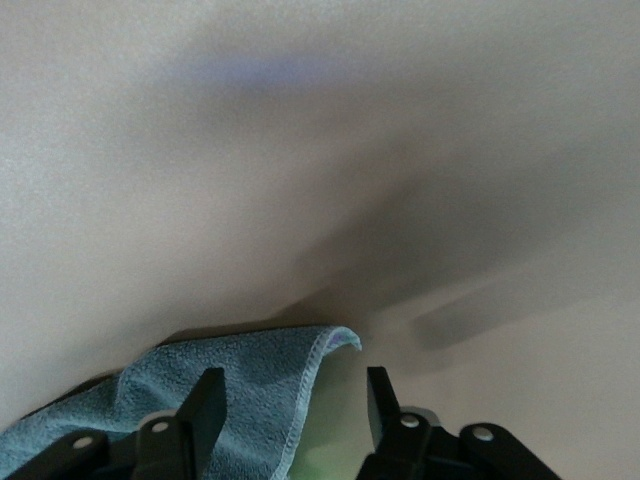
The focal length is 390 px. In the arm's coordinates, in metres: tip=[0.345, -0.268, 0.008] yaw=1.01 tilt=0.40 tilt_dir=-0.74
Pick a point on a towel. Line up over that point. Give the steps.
Towel: pixel (270, 365)
Spot straight below the gripper: (297, 382)
Gap right in the image ≈ -0.012 m
Gap up in the image ≈ 0.006 m
Image right, in the arm's axes = (cos(yaw), sin(yaw)) = (cos(1.01), sin(1.01)) = (0.532, 0.847)
Image up, in the arm's axes = (-sin(yaw), cos(yaw)) = (-0.847, 0.532)
Move = gap right · image right + gap up · image up = -0.012 · (0.532, 0.847) + 0.006 · (-0.847, 0.532) = (-0.011, -0.007) m
Target = tip + move = (0.345, -0.268) + (-0.011, -0.007) = (0.334, -0.275) m
Length of the move = √((-0.011)² + (-0.007)²) = 0.013 m
Lined up already (within 0.02 m)? 0.013 < 0.02, so yes
